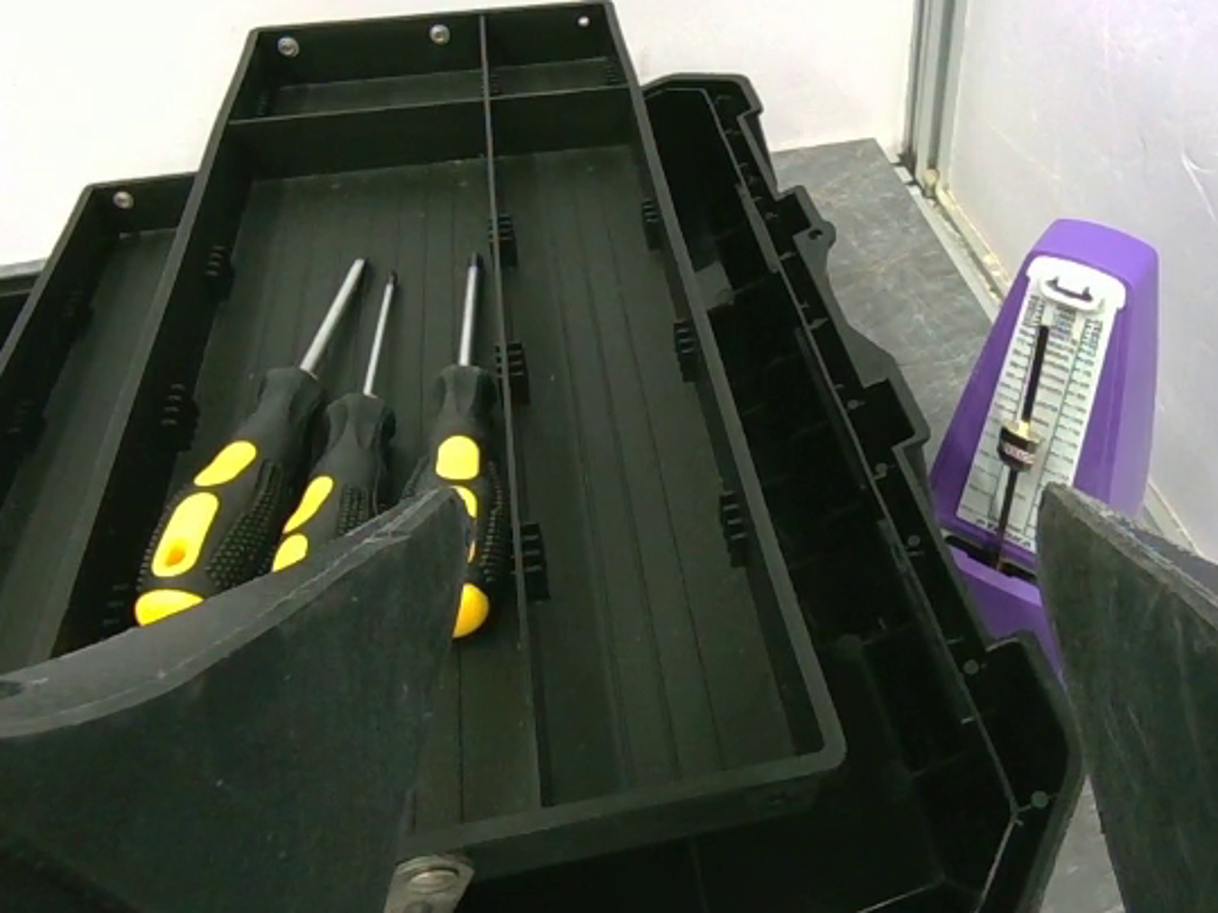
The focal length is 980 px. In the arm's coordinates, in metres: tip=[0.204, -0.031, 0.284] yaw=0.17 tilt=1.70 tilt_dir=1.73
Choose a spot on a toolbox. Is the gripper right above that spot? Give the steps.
Toolbox: at (737, 697)
Spot straight below the gripper: (768, 769)
Gap right in the picture ≈ -0.007 m
Gap up in the picture ≈ 0.017 m
Picture right, in the arm's axes = (cos(yaw), sin(yaw)) = (cos(0.17), sin(0.17)) = (0.986, 0.169)
Picture up, in the arm's axes = (-sin(yaw), cos(yaw)) = (-0.169, 0.986)
Move = gap right · picture right + gap up · picture up = -0.007 · (0.986, 0.169) + 0.017 · (-0.169, 0.986) = (-0.010, 0.016) m
Goal = tip + move = (0.204, -0.031) + (-0.010, 0.016) = (0.194, -0.015) m
Distance to move = √((-0.010)² + 0.016²) = 0.019 m
Lined up (within 0.02 m)? 0.019 < 0.02, so yes
